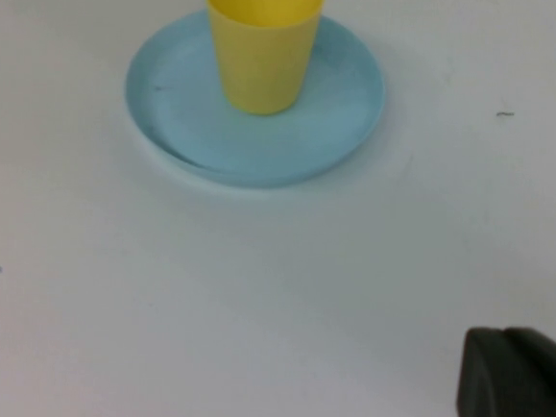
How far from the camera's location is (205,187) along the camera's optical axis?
380mm

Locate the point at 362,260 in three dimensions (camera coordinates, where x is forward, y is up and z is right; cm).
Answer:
(35.1, -3.2, 5.1)

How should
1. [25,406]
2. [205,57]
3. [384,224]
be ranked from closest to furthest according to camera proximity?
[25,406]
[384,224]
[205,57]

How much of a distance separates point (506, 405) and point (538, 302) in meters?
0.281

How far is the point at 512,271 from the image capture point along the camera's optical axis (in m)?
0.349

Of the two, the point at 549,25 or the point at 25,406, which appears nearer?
the point at 25,406

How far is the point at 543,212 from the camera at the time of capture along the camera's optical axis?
1.226 feet

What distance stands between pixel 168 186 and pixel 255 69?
0.095 meters

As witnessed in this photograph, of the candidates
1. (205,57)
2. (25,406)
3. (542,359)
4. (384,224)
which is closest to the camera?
(542,359)

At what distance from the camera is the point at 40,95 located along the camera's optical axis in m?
0.424

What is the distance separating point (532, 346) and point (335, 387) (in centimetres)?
21.6

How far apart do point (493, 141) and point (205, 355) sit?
0.244 meters

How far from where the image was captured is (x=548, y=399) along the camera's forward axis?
0.281 feet

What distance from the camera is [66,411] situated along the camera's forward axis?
0.976 ft

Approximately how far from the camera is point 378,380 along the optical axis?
1.018 feet

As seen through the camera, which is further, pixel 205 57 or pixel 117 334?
pixel 205 57

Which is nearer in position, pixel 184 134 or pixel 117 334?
pixel 117 334

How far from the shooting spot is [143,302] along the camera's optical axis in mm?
333

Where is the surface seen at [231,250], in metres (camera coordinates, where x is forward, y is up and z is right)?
(0.354, -0.026, -0.028)

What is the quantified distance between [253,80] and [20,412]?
0.237 m

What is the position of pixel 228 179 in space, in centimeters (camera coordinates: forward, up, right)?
(37.3, 1.9, -3.2)

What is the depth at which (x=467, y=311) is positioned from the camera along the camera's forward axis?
0.334 metres

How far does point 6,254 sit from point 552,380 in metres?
0.330
